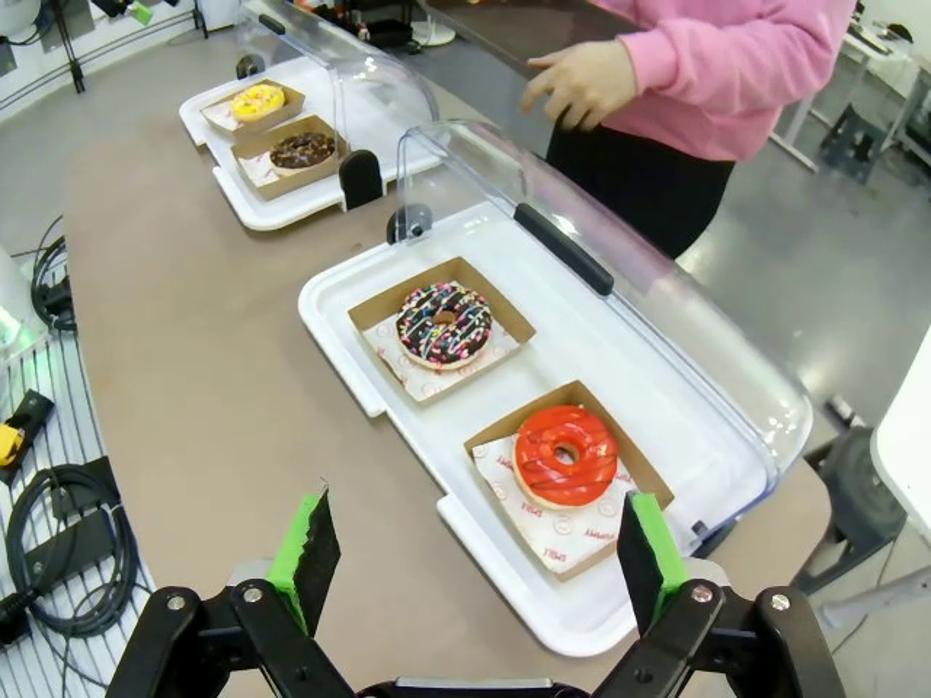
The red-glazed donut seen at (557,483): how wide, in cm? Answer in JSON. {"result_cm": 8.9}
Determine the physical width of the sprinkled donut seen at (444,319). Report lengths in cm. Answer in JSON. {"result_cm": 8.9}
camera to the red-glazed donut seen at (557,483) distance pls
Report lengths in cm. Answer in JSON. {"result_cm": 42.4}
